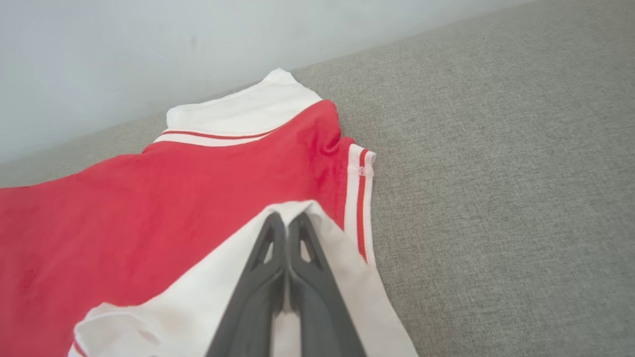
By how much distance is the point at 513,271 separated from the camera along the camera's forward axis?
0.150m

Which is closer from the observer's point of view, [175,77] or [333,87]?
[333,87]

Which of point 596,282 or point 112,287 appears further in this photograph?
point 112,287

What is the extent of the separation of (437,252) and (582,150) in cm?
10.3

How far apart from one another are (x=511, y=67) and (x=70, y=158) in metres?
0.442

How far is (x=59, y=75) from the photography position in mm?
459

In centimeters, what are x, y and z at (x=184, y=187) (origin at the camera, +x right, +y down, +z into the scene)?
(-9.7, 0.7, 22.8)

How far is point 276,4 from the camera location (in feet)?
1.384

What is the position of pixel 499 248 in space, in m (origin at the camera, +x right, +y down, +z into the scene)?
(0.090, 0.035, 0.159)

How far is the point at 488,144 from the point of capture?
0.659 feet

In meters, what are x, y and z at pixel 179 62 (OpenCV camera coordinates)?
(-0.197, -0.165, 0.464)

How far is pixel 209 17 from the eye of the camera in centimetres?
42.6

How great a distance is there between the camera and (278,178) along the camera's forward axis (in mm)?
207

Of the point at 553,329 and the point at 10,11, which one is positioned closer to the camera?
the point at 553,329

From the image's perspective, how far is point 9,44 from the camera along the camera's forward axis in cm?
42.2

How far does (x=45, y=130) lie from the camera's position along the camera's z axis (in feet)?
1.711

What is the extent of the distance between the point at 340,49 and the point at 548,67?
0.283m

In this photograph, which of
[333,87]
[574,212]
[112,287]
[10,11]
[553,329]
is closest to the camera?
[553,329]

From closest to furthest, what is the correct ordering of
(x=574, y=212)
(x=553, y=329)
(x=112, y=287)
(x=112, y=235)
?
(x=553, y=329)
(x=574, y=212)
(x=112, y=287)
(x=112, y=235)

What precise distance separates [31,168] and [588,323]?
20.82 inches

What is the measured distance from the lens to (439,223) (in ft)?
0.572

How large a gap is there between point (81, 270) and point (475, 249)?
0.245 metres

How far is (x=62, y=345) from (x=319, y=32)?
17.08 inches
